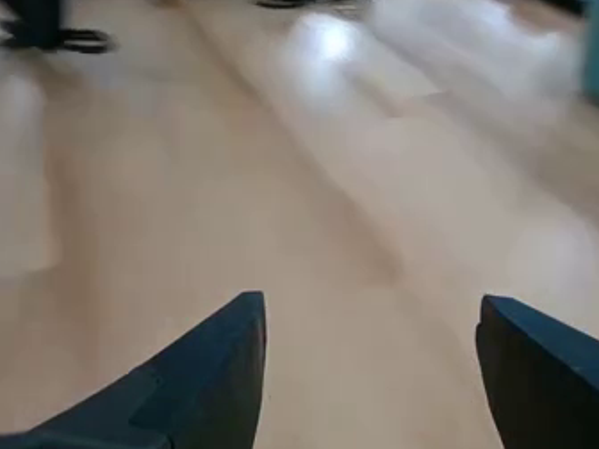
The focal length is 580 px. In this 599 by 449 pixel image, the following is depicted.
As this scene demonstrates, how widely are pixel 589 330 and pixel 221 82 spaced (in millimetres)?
292

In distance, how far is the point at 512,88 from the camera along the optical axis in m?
0.441

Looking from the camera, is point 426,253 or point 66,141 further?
point 66,141

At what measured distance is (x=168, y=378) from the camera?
7.1cm

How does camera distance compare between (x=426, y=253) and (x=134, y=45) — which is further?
(x=134, y=45)

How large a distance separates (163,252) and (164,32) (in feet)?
0.966

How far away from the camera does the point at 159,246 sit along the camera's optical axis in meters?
0.268

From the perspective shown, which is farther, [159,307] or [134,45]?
[134,45]

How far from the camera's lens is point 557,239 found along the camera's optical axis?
0.287m

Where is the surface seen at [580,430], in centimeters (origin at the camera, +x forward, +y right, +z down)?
(7.2, 3.6, 2.6)

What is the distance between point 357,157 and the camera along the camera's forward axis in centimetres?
34.2

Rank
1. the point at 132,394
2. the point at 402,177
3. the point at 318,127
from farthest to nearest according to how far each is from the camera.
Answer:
1. the point at 318,127
2. the point at 402,177
3. the point at 132,394

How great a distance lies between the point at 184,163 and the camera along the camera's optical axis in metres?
0.327

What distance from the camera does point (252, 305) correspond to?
0.099 meters

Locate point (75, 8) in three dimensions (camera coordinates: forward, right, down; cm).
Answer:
(53.1, -20.4, -19.8)

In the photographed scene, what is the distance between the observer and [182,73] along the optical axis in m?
0.427

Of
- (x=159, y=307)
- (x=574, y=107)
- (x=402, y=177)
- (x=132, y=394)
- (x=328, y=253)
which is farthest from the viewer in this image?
(x=574, y=107)

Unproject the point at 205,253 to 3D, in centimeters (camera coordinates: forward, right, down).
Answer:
(26.5, -4.2, 1.3)

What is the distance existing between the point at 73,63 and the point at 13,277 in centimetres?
23.6

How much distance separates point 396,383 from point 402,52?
1.145 feet

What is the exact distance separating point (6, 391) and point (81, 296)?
0.157 ft

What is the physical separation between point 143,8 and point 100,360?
42.2 cm

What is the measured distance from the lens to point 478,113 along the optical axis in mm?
402
